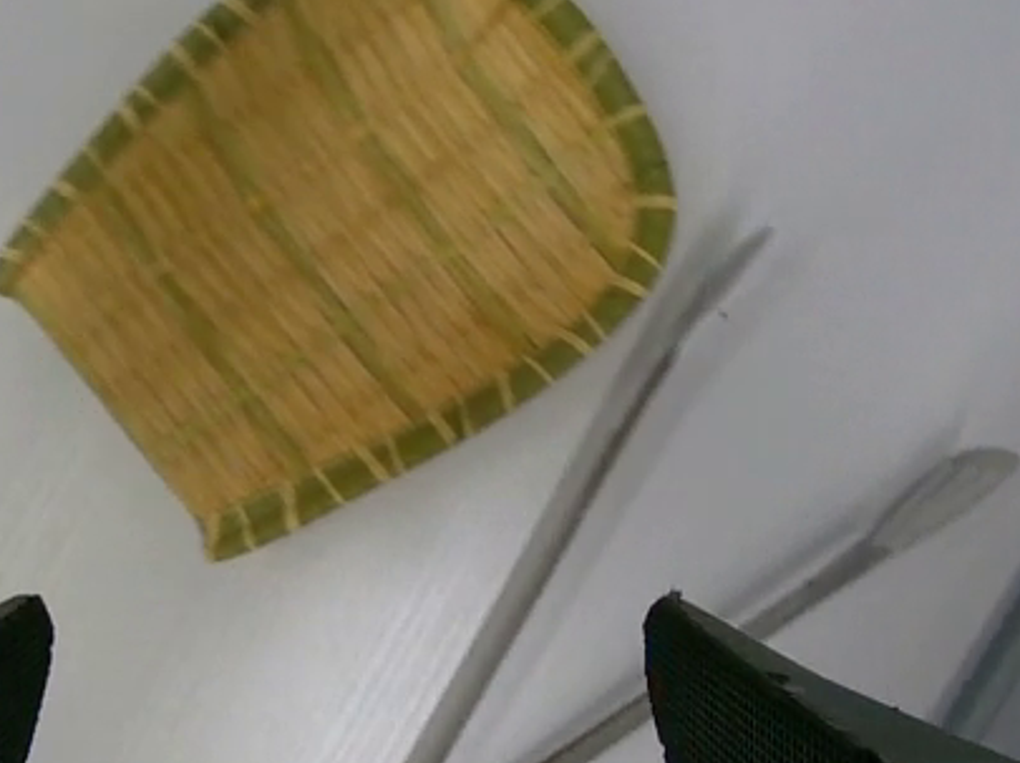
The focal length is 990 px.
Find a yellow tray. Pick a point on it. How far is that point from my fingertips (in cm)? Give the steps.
Where the fingertips would meet: pixel (340, 621), depth ≈ 14.9 cm
Yellow tray: pixel (353, 215), depth ≈ 35.5 cm
Ahead = object depth - fingertip depth = 35.5 - 14.9 = 20.6 cm
Right of the fingertips ≈ 0.0 cm
Down from the fingertips ≈ -11.8 cm
Total distance = √(ahead² + right² + down²) = √(20.6² + 0.0² + (-11.8)²) = 23.7 cm
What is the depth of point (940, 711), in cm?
38.0
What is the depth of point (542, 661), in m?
0.37
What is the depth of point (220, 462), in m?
0.34
